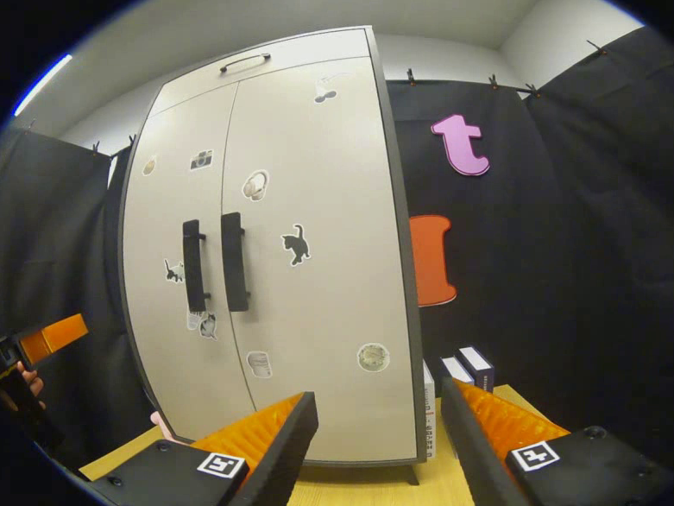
<question>Tell me how far into the scene the spot at (482,350) sits, measured from the camera. Give it in centimeters. Answer in a sentence.</question>
<answer>Looking through the camera, the spot at (482,350) is about 78.4 cm away.</answer>
<question>i need the depth for the spot at (286,249)
Give it in centimeters. Answer in a sentence.</question>
<answer>The camera's distance to the spot at (286,249) comes out to 35.3 cm.</answer>
<question>Please estimate how far the spot at (224,189) lies from the cabinet at (299,300). Give it in centimeters. Answer in a sentence.</question>
<answer>The segment joining the spot at (224,189) and the cabinet at (299,300) has a length of 21.0 cm.</answer>
<question>How much distance separates the camera from the cabinet at (299,300) in centimeters? Answer in a sentence.</question>
<answer>Relative to the camera, the cabinet at (299,300) sits at a depth of 34.7 cm.</answer>
<question>Depth ordering question: the spot at (224,189) in front of the spot at (469,266) relative to the camera?</question>
<answer>Yes.</answer>
<question>is the spot at (594,276) more distant from the lens than the spot at (185,182)</question>
<answer>Yes.</answer>
<question>Give me the depth of the spot at (160,190). Give it in centimeters. Answer in a sentence.</question>
<answer>The depth of the spot at (160,190) is 39.8 cm.</answer>
